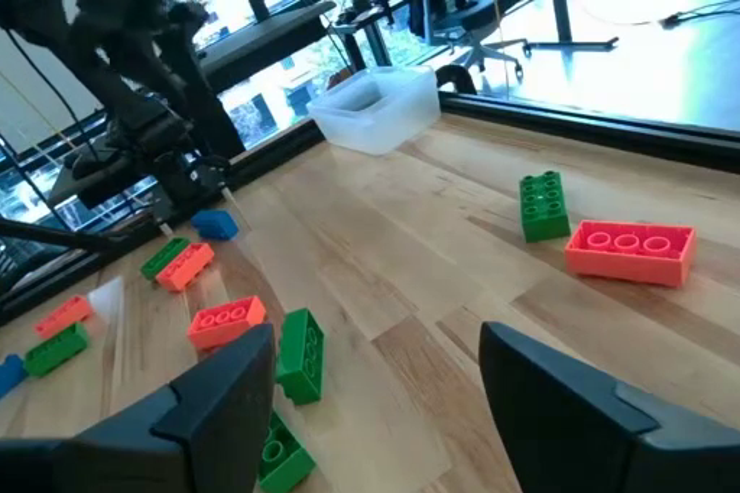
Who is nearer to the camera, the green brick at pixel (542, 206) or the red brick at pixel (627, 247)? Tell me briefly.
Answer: The red brick.
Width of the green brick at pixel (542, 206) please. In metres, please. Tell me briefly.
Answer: About 0.030 m, judging by the image.
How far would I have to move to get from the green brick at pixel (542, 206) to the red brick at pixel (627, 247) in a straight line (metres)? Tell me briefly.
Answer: Around 0.082 m.
